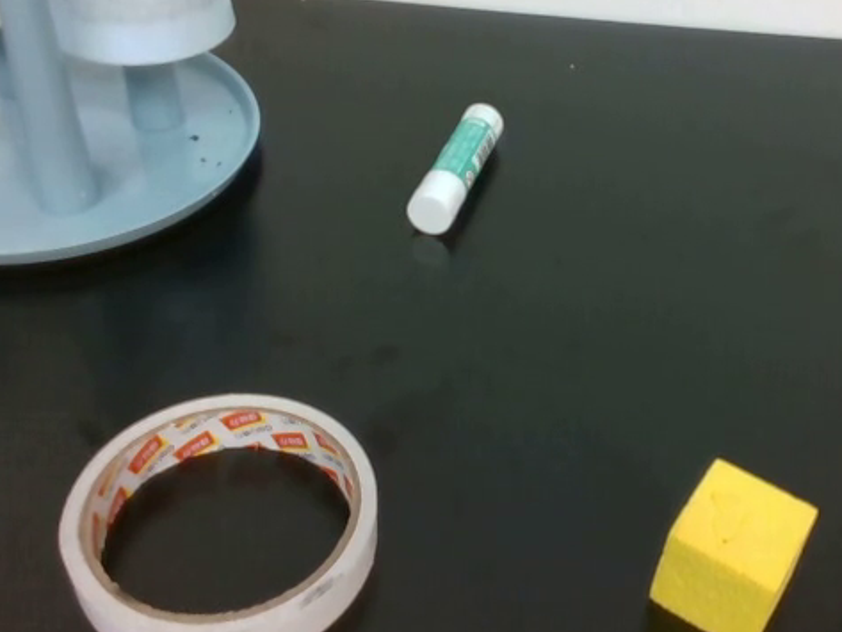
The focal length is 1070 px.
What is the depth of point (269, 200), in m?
0.484
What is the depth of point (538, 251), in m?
0.473
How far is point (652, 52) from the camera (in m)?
0.619
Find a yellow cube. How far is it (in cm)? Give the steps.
Location: (732, 554)
Endpoints: (694, 627), (767, 481)
Size in pixels = √((767 - 694)² + (627 - 481)²) = 163 px
Actual size ≈ 5.1 cm
Depth = focal length · actual size / size in pixels = 1070 · 5.1 / 163 = 33.5 cm
